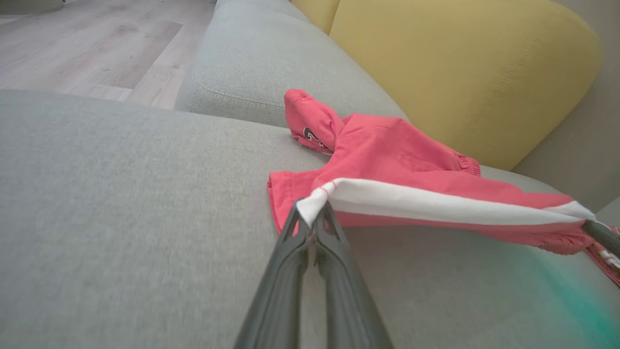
<question>For the yellow back cushion @ (460, 63) and point (277, 282), whose distance to the camera is larger?
A: the yellow back cushion @ (460, 63)
B: point (277, 282)</question>
<answer>A</answer>
<question>Estimate how far from the lens point (477, 271) is.
A: 0.116 m
B: 0.380 m
C: 0.210 m</question>
<answer>C</answer>
<question>From where the camera sits, does point (379, 40) lie nearer than point (363, 257)?
A: Yes
B: No</question>
<answer>B</answer>
<question>closest to cam between point (63, 253) and point (111, 19)?
A: point (111, 19)
B: point (63, 253)</question>
<answer>B</answer>
<question>How far from the camera would you say point (190, 323) is?
A: 0.237 m
B: 0.033 m
C: 0.064 m
D: 0.123 m</question>
<answer>D</answer>
